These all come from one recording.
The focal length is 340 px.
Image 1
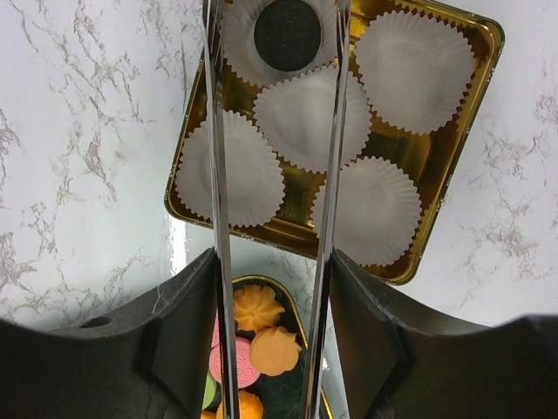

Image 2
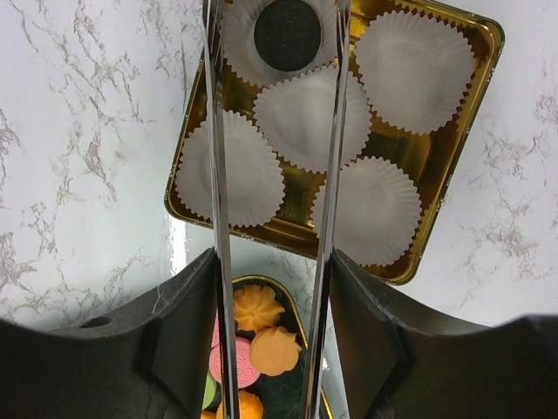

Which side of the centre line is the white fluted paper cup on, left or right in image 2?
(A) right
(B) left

A

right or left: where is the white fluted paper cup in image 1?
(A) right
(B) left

A

